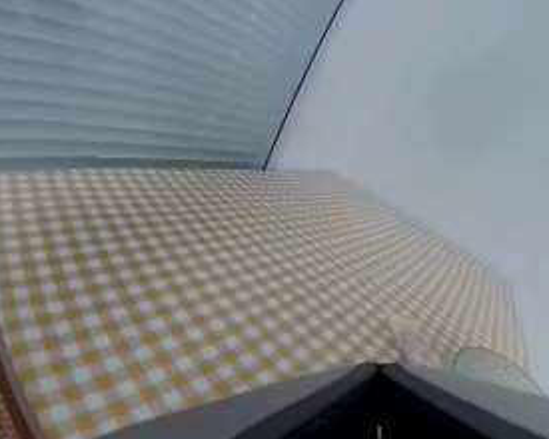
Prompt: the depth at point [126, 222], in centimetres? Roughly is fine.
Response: It's 32 cm away.

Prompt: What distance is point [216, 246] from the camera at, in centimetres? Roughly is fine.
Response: 34 cm.

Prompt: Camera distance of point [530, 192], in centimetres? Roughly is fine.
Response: The depth is 52 cm.

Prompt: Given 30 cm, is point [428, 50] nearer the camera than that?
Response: No.

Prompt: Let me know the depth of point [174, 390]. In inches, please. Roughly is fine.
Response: Its depth is about 7 in.

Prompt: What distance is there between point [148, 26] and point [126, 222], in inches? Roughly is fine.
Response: Around 9 in.

